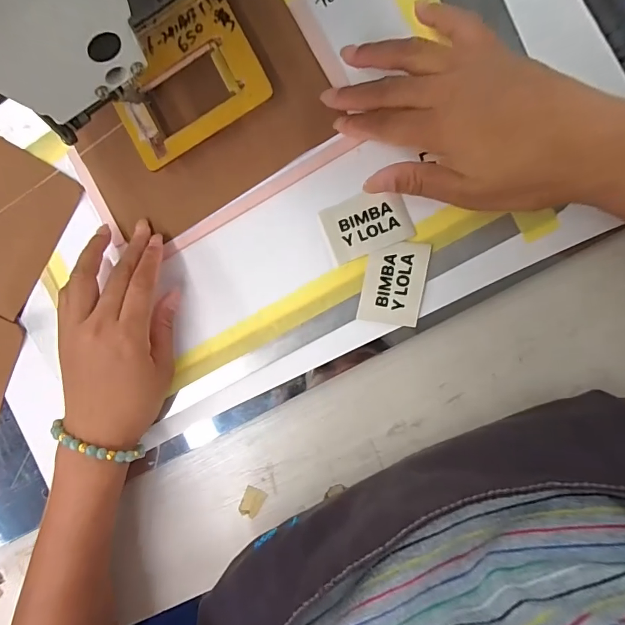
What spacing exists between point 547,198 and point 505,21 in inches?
5.69

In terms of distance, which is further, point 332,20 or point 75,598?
point 332,20

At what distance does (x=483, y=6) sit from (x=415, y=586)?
1.184 ft

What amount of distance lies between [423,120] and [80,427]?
0.298 metres

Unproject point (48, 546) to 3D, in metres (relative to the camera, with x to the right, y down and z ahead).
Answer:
(-0.188, 0.165, 0.258)

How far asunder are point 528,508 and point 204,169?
291 millimetres

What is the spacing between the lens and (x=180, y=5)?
0.290 meters

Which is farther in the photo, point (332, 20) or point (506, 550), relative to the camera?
point (332, 20)

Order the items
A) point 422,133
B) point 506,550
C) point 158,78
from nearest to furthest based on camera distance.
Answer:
point 506,550, point 422,133, point 158,78

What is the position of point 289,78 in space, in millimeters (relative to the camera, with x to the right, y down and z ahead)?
(-20, -171, 311)

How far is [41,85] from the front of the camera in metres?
0.206

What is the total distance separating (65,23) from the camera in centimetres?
18.2

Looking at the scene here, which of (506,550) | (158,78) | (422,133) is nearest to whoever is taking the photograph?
(506,550)

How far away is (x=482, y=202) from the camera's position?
0.867ft

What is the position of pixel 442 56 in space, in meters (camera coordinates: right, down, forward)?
(0.072, -0.148, 0.260)

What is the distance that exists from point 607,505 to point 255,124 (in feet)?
0.991

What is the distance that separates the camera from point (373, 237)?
1.005 feet

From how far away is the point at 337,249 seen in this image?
308mm

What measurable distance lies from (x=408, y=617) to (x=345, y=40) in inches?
13.99

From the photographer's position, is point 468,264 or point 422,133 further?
point 468,264

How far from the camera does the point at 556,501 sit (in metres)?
0.192

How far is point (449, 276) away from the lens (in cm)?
30.8

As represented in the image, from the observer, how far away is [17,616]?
257mm
